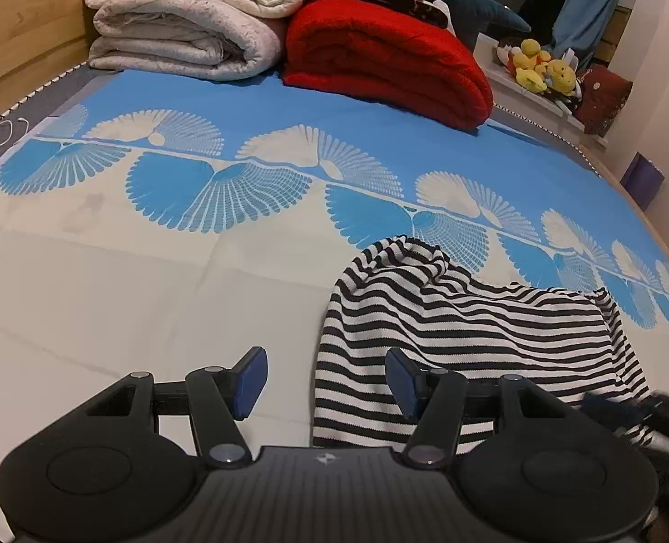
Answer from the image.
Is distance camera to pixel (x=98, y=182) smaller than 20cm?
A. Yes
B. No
B. No
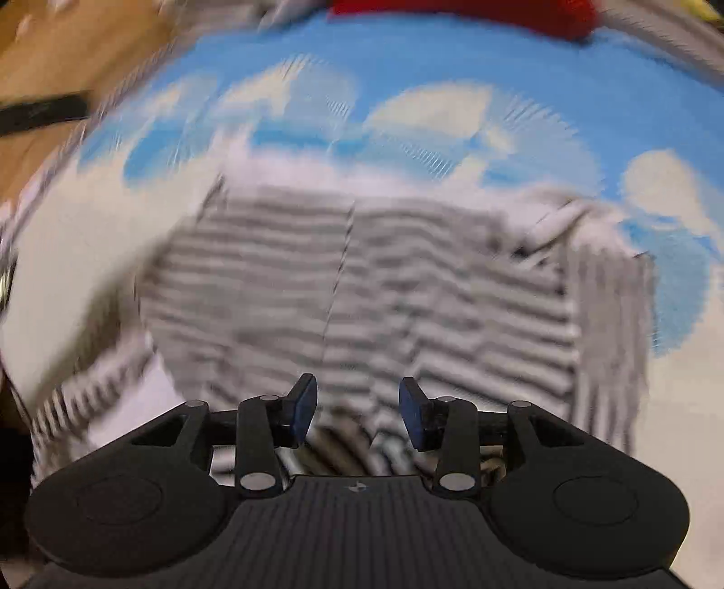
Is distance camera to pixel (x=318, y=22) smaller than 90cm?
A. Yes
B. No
A. Yes
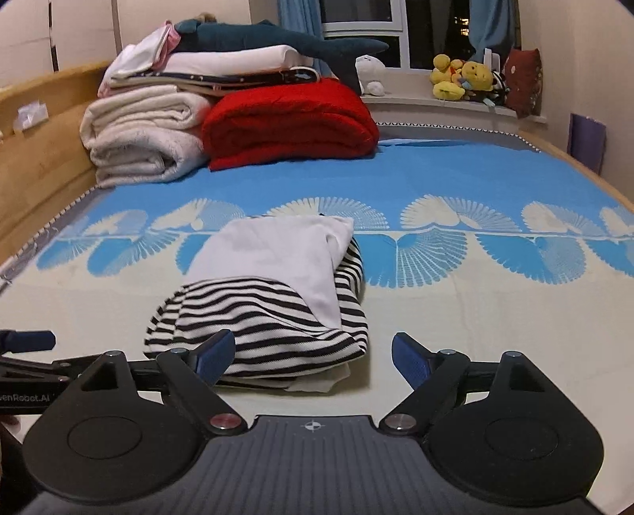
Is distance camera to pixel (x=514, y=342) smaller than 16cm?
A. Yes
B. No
B. No
